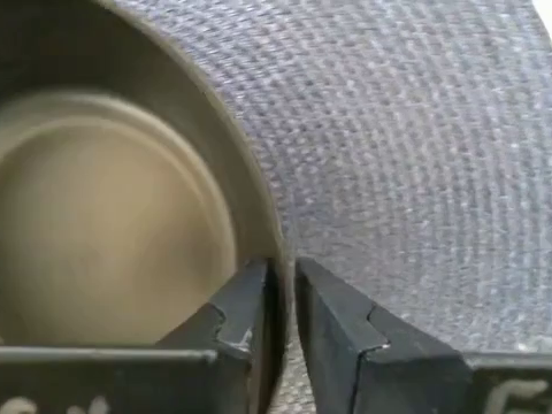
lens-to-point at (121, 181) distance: 5 in
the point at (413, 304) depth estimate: 5 in
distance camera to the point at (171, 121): 5 in
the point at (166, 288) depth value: 5 in
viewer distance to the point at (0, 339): 5 in
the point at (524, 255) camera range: 5 in
